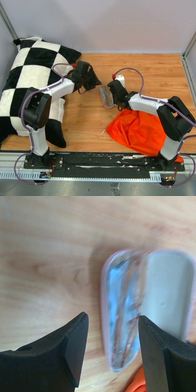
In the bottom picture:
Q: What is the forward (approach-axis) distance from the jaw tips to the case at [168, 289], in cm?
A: 6.2 centimeters along the approach axis.
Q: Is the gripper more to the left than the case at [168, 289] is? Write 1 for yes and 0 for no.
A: 1
